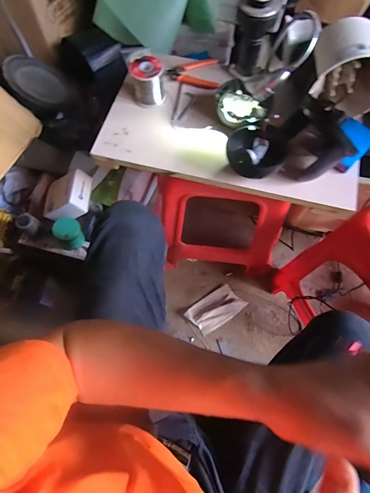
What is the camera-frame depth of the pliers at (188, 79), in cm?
64.7
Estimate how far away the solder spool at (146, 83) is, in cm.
60.1
